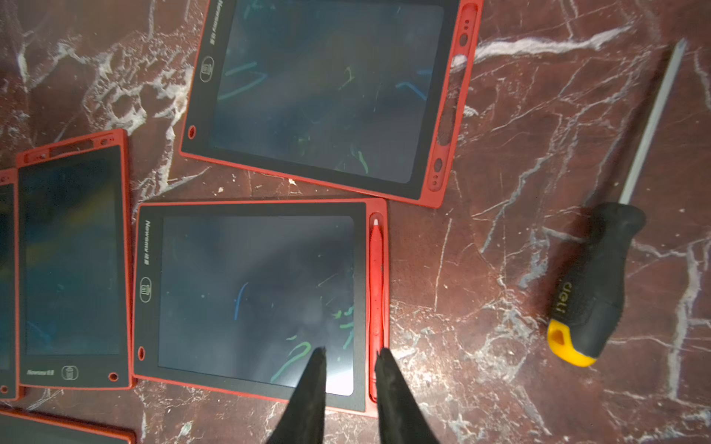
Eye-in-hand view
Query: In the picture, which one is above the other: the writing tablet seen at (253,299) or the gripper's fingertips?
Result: the writing tablet seen at (253,299)
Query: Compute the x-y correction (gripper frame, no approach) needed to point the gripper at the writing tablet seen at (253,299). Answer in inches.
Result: left by 3.0 in, down by 2.2 in
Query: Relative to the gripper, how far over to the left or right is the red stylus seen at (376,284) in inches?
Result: right by 0.7 in
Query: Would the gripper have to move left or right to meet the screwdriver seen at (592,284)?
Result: right
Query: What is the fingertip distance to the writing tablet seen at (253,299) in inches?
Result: roughly 5.1 in
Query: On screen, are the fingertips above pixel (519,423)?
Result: yes
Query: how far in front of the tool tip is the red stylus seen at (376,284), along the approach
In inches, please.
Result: roughly 3.1 in
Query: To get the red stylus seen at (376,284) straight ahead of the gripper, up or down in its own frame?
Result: down
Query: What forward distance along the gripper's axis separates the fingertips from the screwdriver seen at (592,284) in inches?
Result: roughly 1.8 in
